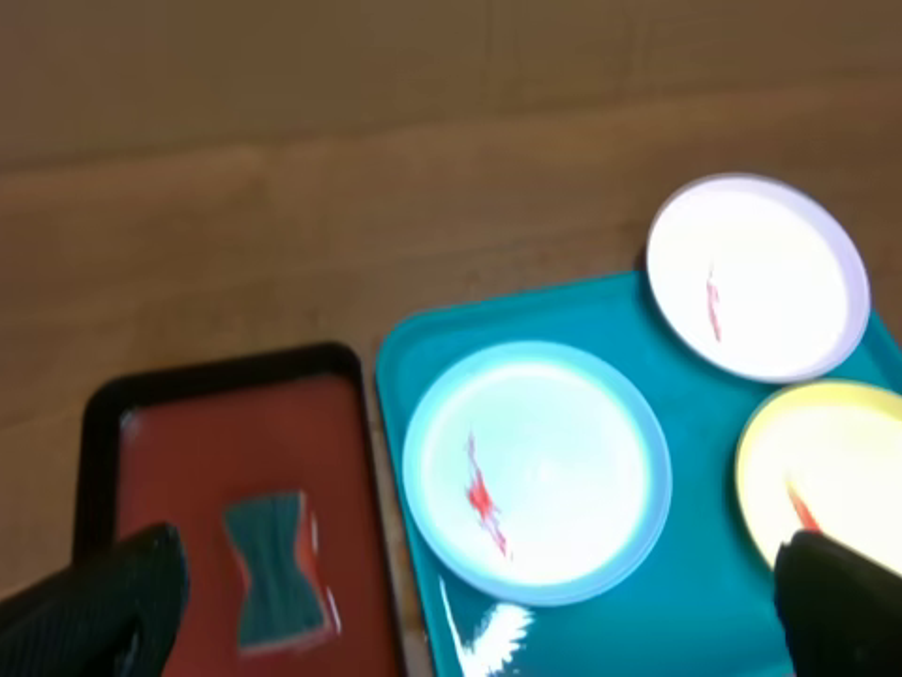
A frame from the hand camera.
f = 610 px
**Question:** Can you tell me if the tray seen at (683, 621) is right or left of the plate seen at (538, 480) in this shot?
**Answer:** Right.

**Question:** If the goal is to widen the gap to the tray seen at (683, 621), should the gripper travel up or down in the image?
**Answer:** Up.

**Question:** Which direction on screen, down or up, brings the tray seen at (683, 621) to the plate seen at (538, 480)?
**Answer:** Up.

